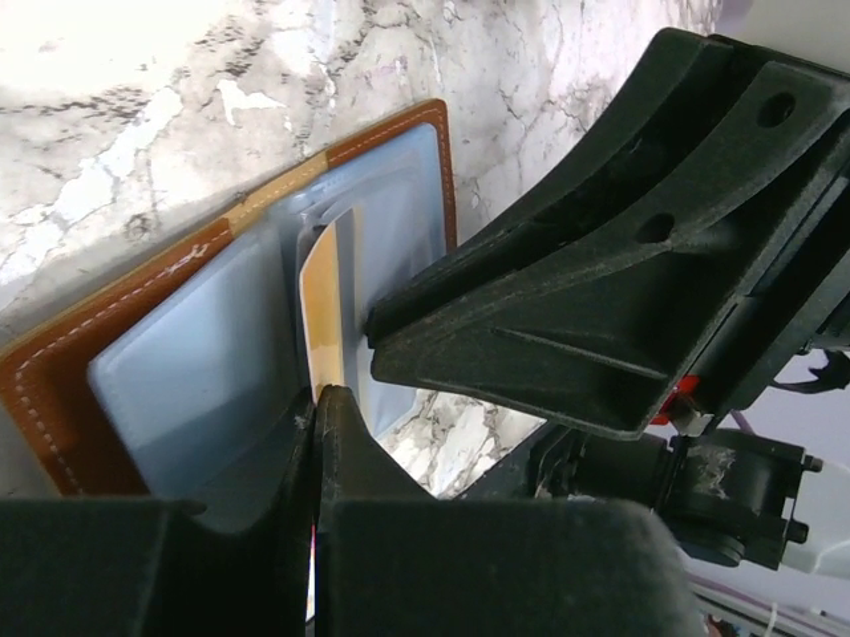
Work out how far left or right the wallet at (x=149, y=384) is from the claw. Answer in a sentence. -> With respect to the gripper tips, the lateral displacement of the wallet is 34 mm to the left.
Estimate depth: the wallet. Answer in a sentence. -> The camera sees the wallet at a depth of 118 mm.
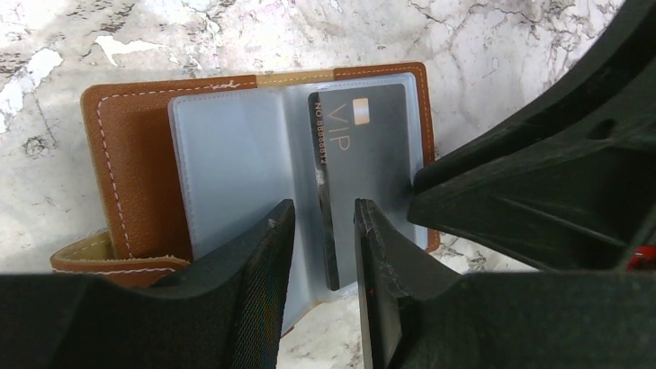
Work out how far left or right the thin credit card at (x=359, y=116) is from the claw. Answer in a sentence. -> With respect to the gripper tips, the lateral displacement of the thin credit card at (x=359, y=116) is 14 mm to the right.
Estimate depth: the card holder at (x=242, y=130). Answer in a sentence. -> The camera sees the card holder at (x=242, y=130) at a depth of 126 mm.
